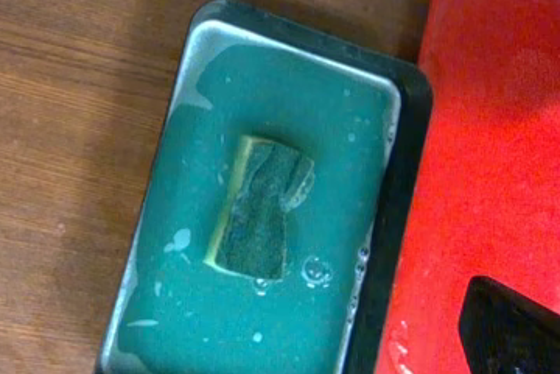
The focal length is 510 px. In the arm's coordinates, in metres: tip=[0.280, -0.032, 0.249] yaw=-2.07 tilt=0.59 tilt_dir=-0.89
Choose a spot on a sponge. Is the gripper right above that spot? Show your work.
Sponge: at (271, 179)
Spot straight below the gripper: (119, 207)
Gap right in the picture ≈ 0.104 m
Gap up in the picture ≈ 0.020 m
Picture right, in the arm's axes = (cos(yaw), sin(yaw)) = (cos(-2.07), sin(-2.07)) = (-0.479, -0.878)
Picture up, in the arm's axes = (-sin(yaw), cos(yaw)) = (0.878, -0.479)
Move = gap right · picture right + gap up · picture up = 0.104 · (-0.479, -0.878) + 0.020 · (0.878, -0.479) = (-0.032, -0.101) m
New position = tip + move = (0.280, -0.032) + (-0.032, -0.101) = (0.248, -0.133) m
Length of the move = √((-0.032)² + (-0.101)²) = 0.106 m
Lined up (within 0.02 m)? 0.106 ≥ 0.02, so no
